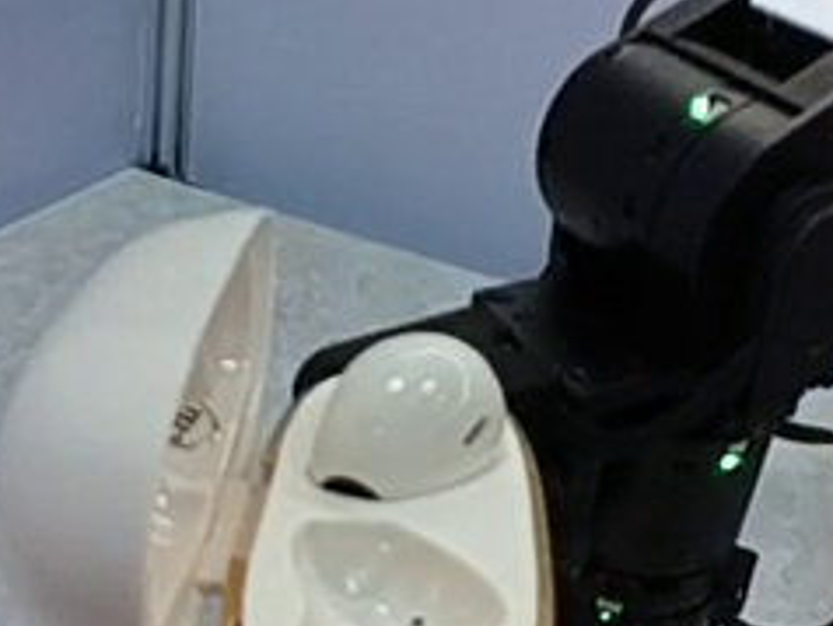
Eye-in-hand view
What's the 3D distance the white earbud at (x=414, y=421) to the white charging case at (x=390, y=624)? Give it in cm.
Around 1.4 centimeters, point to point.
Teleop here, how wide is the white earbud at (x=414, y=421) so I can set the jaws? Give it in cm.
1.3 centimeters or so.
